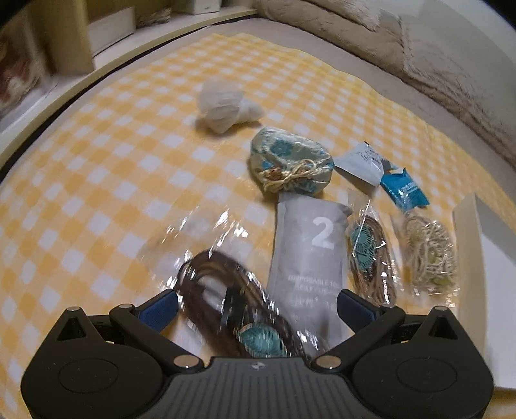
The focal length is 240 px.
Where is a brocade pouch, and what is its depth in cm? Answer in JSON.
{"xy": [290, 164], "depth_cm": 21.2}
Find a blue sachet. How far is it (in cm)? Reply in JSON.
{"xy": [405, 190], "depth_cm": 27.6}
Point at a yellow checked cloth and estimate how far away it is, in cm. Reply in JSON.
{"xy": [106, 180], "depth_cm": 19.8}
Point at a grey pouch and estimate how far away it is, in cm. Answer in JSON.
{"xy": [309, 254], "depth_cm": 19.0}
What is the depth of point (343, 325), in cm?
17.6
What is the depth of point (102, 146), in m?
0.21
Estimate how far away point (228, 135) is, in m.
0.26
